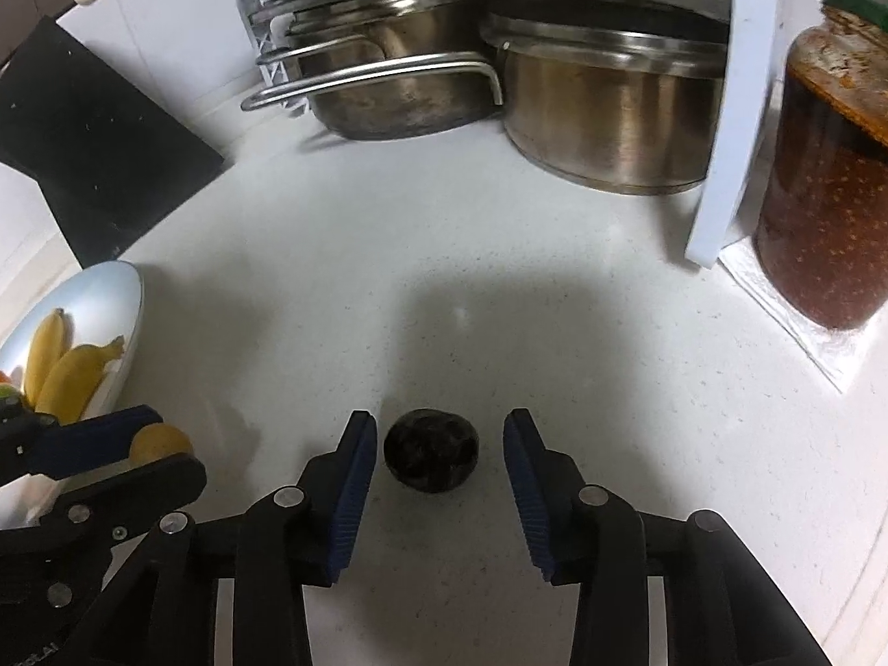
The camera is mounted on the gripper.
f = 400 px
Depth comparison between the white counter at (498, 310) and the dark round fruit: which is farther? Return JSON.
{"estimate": "white counter"}

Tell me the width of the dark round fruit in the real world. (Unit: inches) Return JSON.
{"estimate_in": 1.1}

